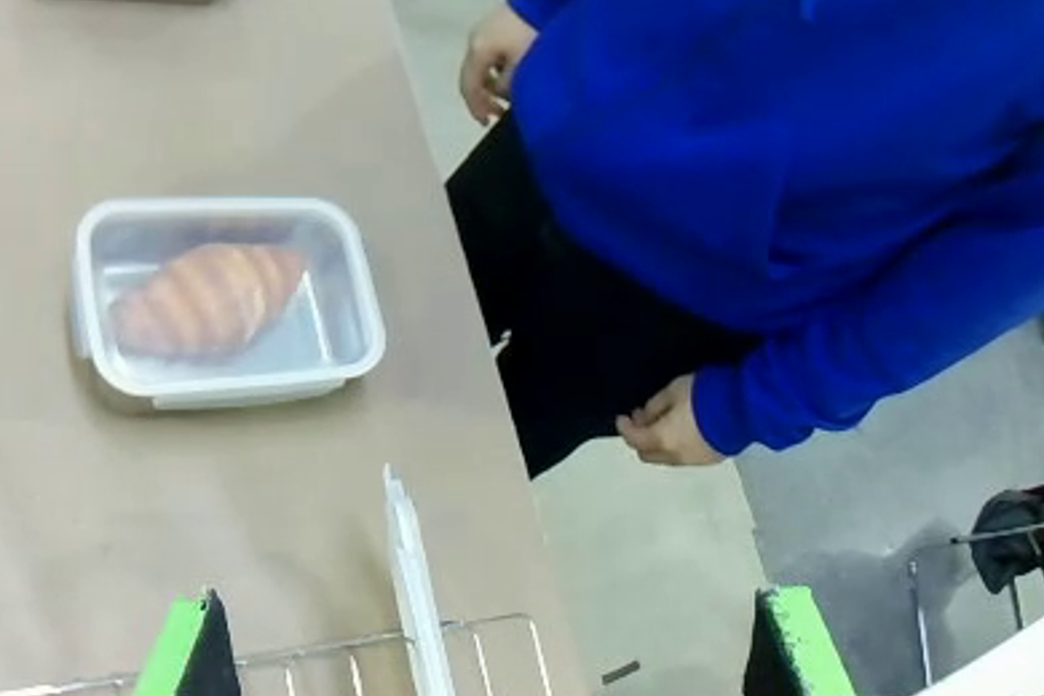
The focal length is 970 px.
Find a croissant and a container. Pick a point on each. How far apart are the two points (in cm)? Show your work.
Croissant: at (220, 293), depth ≈ 61.3 cm
Container: at (327, 338), depth ≈ 66.4 cm
Difference across the image ≈ 7.1 cm
Depth difference = 66.4 − 61.3 = 5.1 cm
Straight-line distance = √(difference across the image² + depth difference²) = √(7.1² + 5.1²) = 8.7 cm
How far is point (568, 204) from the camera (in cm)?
79.5
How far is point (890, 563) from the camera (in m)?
2.090
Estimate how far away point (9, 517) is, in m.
0.532
